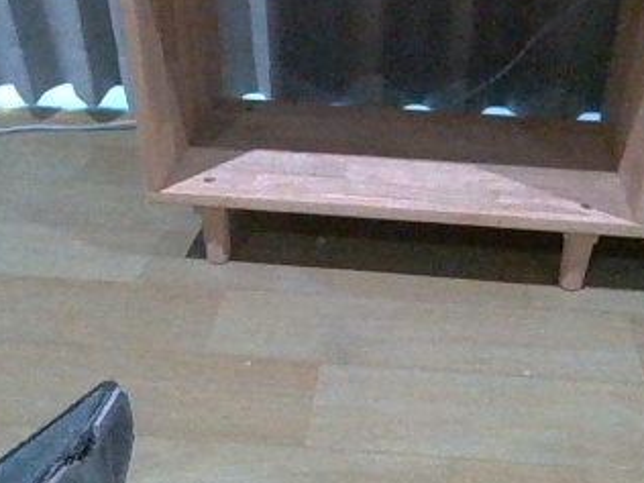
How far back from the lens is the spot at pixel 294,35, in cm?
121.3 cm from the camera.
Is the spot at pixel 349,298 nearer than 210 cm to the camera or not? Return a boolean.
true
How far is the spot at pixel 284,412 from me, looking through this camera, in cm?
It's roughly 86.9 cm from the lens.
